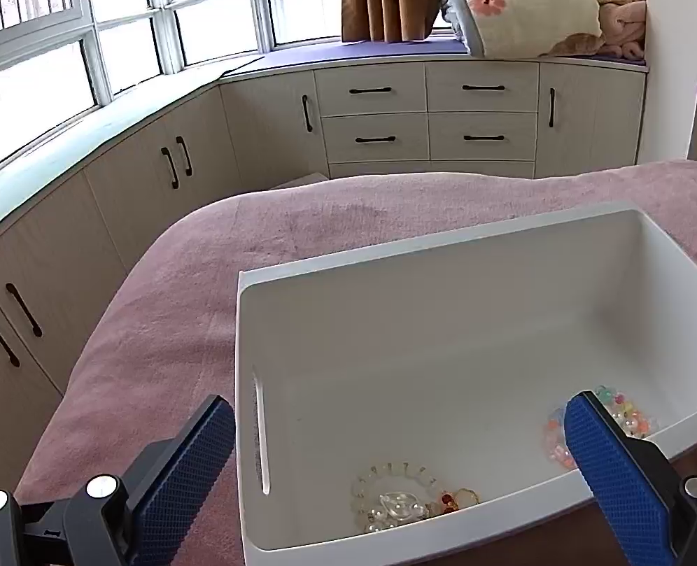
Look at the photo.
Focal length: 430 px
I'd like the distance from the camera to the spot at <416, 319>.
Options: 0.829 meters | 0.493 meters | 0.294 meters | 1.392 meters
Answer: 0.294 meters
Depth to the spot at <544, 491>, please.
Options: 0.140 meters | 0.208 meters
Answer: 0.140 meters
Is it more than 3 meters from the camera to the spot at <347, 111>?
Options: No | Yes
Answer: No
how far between the spot at <347, 111> and the spot at <544, 491>
Options: 1.355 meters | 0.964 meters
Answer: 1.355 meters
the spot at <231, 217> vs the spot at <326, 49>, which is further away
Options: the spot at <326, 49> | the spot at <231, 217>
Answer: the spot at <326, 49>
How far does the spot at <245, 69> lie from the point of view of this shot?
Options: 1.378 meters | 4.312 meters | 2.437 meters | 0.779 meters
Answer: 1.378 meters
